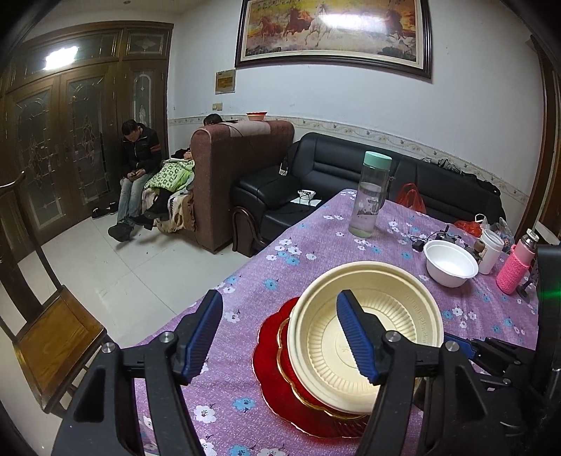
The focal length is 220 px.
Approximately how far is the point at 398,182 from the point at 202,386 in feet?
5.17

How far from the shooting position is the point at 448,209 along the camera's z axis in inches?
46.89

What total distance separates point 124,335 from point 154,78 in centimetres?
310.2

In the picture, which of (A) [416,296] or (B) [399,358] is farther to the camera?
(A) [416,296]

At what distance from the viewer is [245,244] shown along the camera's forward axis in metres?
1.58

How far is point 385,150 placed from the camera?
1.46m

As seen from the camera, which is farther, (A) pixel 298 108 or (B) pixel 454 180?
(A) pixel 298 108

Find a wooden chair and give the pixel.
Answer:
(53, 337)

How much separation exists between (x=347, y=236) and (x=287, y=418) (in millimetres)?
430

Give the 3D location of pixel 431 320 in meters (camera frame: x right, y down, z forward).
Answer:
(0.140, 0.078, 0.152)

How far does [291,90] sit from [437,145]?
137.3 centimetres

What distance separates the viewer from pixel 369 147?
4.877 ft

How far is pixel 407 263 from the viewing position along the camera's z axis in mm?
434

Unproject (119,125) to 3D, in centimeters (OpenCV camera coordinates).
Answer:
(-208.5, -143.6, 191.9)

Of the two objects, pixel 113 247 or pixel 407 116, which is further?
pixel 113 247

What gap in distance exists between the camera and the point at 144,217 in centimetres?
158.1

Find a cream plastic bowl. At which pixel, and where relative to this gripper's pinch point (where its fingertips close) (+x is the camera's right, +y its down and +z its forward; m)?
[325, 342], offset (0.046, 0.072, 0.066)

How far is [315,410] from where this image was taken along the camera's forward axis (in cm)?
15.2

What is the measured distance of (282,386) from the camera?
0.574ft
